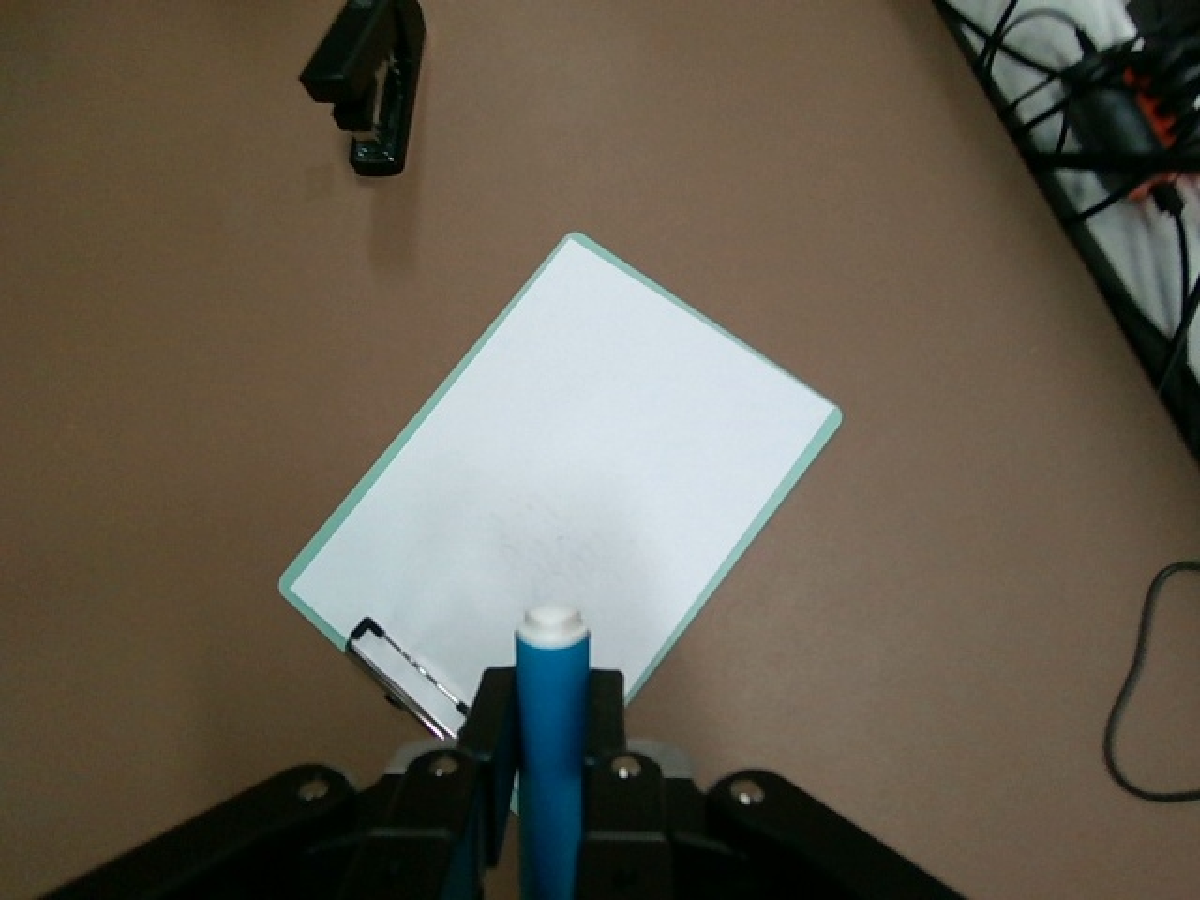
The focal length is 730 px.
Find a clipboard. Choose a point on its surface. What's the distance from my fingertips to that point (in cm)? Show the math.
Where the fingertips would meet: at (556, 717), depth ~ 16.4 cm
Clipboard: at (593, 467), depth ~ 45.9 cm
Forward = object depth - fingertip depth = 45.9 - 16.4 = 29.5 cm
Right of the fingertips ~ 0.4 cm
Down from the fingertips ~ -5.0 cm
Total distance = sqrt(forward**2 + right**2 + down**2) = sqrt(29.5**2 + 0.4**2 + (-5.0)**2) = 29.9 cm
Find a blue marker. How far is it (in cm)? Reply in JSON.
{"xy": [552, 636], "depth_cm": 14.9}
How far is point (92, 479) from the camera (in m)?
0.501
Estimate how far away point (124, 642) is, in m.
0.471
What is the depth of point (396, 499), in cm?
47.0
